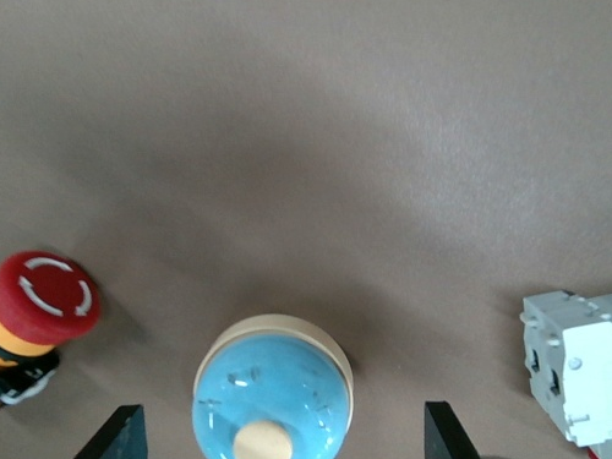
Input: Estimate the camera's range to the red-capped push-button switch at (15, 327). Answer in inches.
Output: The red-capped push-button switch at (15, 327) sits about 6.4 inches away.
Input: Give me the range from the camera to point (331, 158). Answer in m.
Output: 0.177 metres.
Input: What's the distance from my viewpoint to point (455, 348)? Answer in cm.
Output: Its depth is about 18.6 centimetres.
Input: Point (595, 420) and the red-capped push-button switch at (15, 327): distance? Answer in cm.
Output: Estimated: 19.7 centimetres.
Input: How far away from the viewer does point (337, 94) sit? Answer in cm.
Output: Roughly 17.3 centimetres from the viewpoint.
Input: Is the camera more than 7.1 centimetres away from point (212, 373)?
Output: Yep
